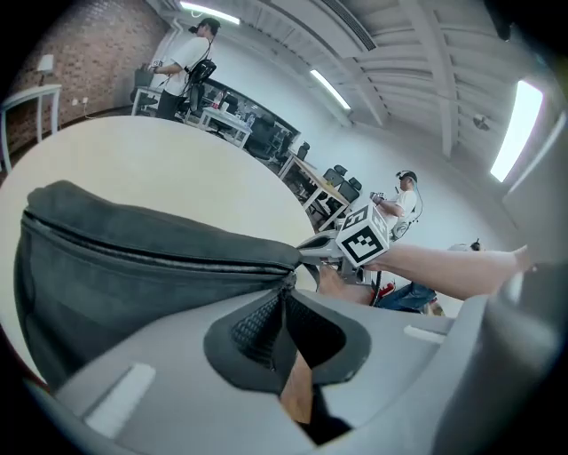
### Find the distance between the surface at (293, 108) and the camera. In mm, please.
~3216 millimetres

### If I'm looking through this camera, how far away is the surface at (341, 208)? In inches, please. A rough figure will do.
~87 inches

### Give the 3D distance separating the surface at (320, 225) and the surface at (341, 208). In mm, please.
~752 millimetres

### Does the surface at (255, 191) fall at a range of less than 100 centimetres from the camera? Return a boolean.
True

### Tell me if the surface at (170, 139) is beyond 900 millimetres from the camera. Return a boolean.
False

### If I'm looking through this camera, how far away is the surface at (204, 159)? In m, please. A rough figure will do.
~0.42 metres

